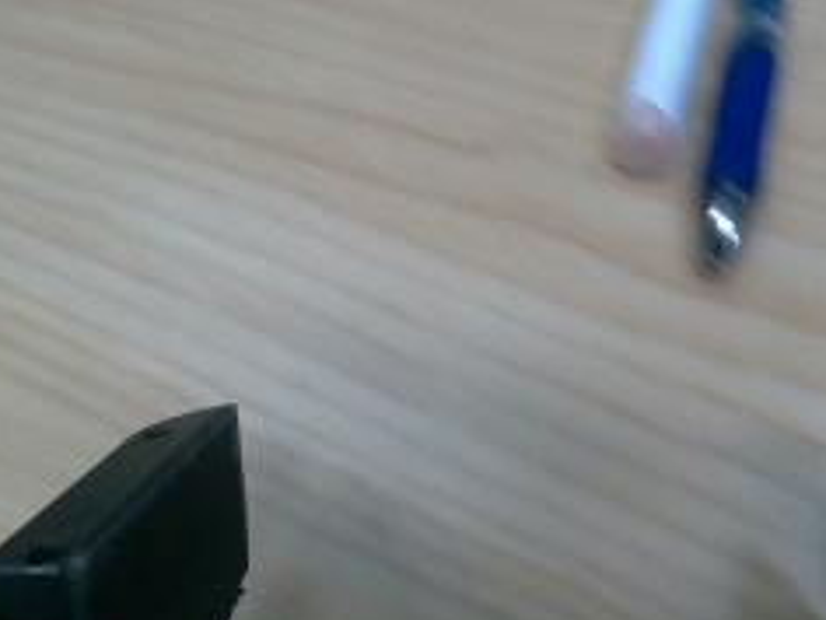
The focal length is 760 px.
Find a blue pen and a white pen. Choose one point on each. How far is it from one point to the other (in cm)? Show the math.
Blue pen: pixel (740, 117), depth: about 14.4 cm
White pen: pixel (649, 127), depth: about 14.1 cm
Offset in the image plane: about 1.9 cm
Depth offset = 14.4 - 14.1 = 0.3 cm
Distance = sqrt(offset in the image plane^2 + depth offset^2) = sqrt(1.9^2 + 0.3^2) = 1.9 cm
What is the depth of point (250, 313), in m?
0.133
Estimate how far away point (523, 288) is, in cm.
13.5
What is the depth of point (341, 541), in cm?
11.3
